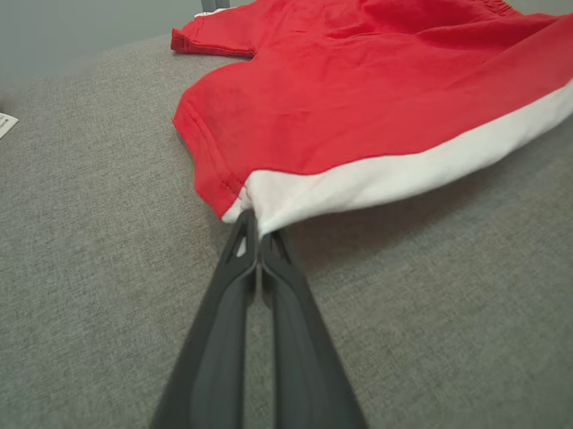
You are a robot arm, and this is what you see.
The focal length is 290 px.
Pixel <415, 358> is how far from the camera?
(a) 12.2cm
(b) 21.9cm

(a) 12.2cm

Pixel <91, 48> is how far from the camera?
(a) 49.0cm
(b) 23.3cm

(a) 49.0cm

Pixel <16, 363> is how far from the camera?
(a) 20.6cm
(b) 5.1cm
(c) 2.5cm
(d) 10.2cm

(d) 10.2cm

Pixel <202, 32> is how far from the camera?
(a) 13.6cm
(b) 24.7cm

(b) 24.7cm

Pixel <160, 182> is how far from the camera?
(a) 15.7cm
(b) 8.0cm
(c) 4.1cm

(a) 15.7cm

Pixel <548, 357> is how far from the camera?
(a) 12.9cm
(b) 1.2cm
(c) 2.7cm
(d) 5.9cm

(a) 12.9cm

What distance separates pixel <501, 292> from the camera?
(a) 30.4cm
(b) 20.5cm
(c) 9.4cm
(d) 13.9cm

(d) 13.9cm

